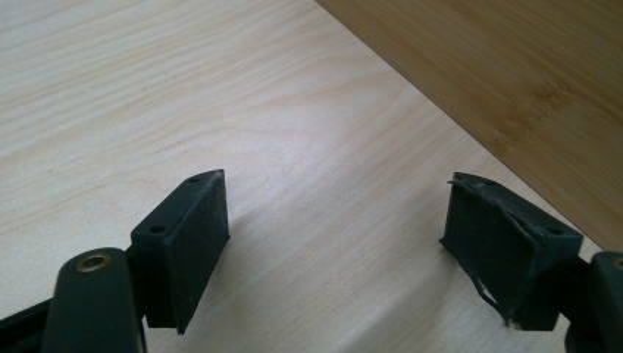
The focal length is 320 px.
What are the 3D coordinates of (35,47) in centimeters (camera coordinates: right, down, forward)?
(-12.5, -5.8, 14.5)

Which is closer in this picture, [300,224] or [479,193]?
[479,193]

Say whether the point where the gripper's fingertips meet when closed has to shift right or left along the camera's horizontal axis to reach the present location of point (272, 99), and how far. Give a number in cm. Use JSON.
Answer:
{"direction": "left", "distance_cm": 2.6}

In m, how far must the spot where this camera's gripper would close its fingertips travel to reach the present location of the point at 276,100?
0.050

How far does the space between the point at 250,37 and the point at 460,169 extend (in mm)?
112

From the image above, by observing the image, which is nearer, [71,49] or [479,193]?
[479,193]

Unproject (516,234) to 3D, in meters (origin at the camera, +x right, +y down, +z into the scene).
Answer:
(0.044, 0.012, 0.067)

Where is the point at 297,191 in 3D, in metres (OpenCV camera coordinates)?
(-0.004, 0.006, 0.113)

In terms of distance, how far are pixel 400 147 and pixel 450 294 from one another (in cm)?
5.5

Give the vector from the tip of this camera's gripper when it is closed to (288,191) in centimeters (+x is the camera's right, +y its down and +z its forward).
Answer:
(-1.8, -0.1, 0.0)

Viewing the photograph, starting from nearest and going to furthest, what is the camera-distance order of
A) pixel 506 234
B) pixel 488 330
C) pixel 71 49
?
pixel 506 234
pixel 488 330
pixel 71 49

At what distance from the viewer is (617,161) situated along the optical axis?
0.291 feet

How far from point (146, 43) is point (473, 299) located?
0.170 metres

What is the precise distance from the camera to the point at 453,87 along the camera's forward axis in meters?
0.122

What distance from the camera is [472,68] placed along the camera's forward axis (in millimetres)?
112

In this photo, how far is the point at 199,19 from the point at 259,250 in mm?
123

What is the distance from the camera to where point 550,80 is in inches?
3.64

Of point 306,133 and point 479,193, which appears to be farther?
point 306,133

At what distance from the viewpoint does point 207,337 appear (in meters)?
0.089

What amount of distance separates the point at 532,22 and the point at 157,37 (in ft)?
0.493

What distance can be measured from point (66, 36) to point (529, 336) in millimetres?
216

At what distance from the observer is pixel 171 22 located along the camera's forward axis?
0.157 meters

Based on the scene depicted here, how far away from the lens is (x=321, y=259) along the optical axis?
0.332 ft

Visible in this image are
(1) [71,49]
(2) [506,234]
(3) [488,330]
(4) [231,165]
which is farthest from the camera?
(1) [71,49]

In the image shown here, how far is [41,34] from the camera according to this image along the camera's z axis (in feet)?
0.489

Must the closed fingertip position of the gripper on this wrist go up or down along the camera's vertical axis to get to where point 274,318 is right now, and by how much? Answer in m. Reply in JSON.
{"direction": "down", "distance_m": 0.035}

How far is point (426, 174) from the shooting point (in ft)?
0.387
